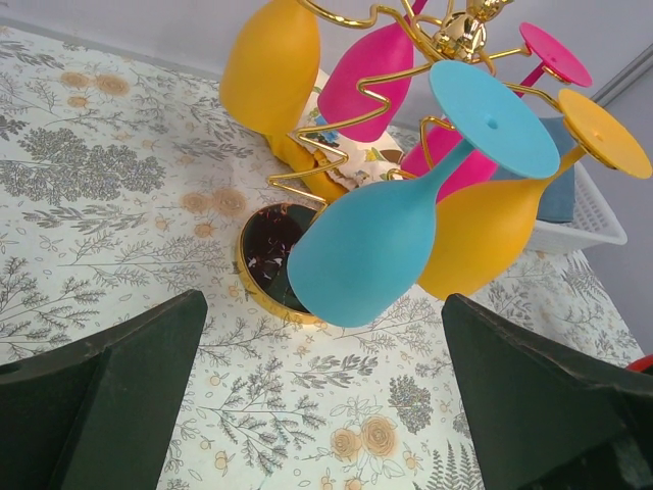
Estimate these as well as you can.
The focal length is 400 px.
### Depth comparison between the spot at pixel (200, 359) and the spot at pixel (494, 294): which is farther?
Probably the spot at pixel (494, 294).

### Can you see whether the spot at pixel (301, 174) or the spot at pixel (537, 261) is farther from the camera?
The spot at pixel (537, 261) is farther.

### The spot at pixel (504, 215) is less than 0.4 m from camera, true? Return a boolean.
True

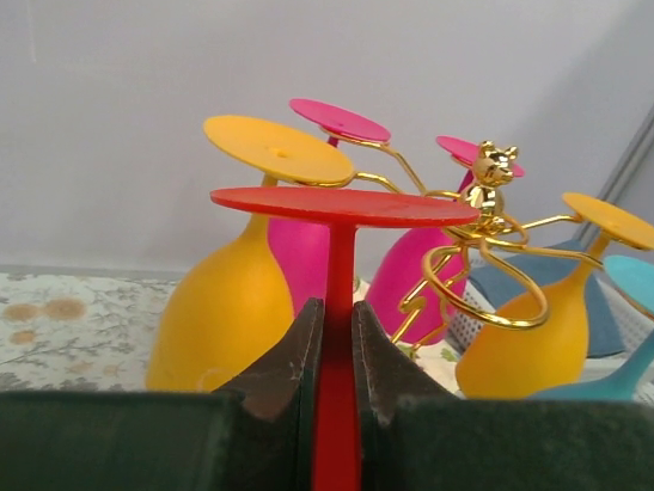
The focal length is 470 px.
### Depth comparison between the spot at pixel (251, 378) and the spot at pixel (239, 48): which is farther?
Probably the spot at pixel (239, 48).

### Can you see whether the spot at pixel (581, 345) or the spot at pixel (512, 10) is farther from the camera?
The spot at pixel (512, 10) is farther.

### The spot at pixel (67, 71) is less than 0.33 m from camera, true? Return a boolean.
False

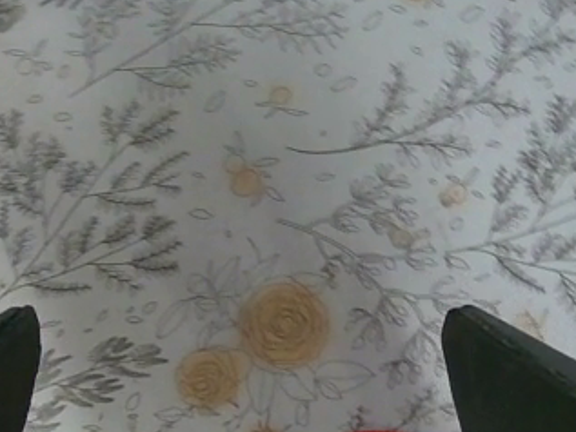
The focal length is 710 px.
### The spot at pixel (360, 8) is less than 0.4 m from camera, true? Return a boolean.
True

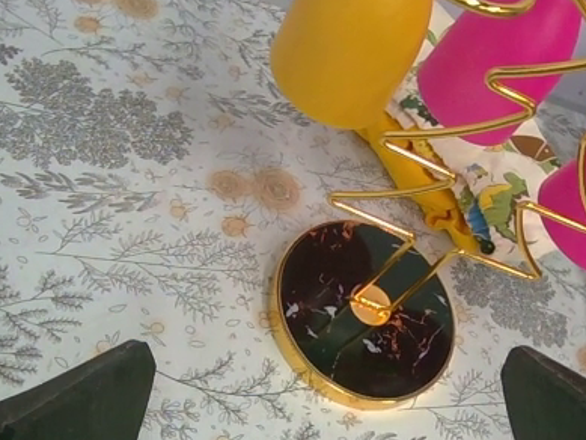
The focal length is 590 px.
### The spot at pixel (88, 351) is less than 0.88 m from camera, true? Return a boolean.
True

